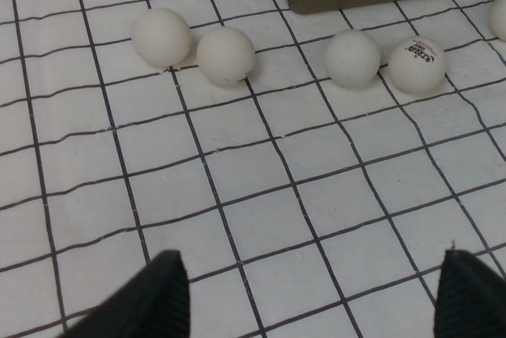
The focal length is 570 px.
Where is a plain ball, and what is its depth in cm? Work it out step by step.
Pixel: (161, 31)
Endpoints: (145, 12), (179, 63)
Size in pixels = sqrt((179 - 145)**2 + (63 - 12)**2) = 61 px
Actual size ~ 4.1 cm
Depth = focal length * actual size / size in pixels = 570 * 4.1 / 61 = 38.3 cm
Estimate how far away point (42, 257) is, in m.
0.32
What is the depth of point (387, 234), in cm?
35.0
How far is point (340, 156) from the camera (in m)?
0.38
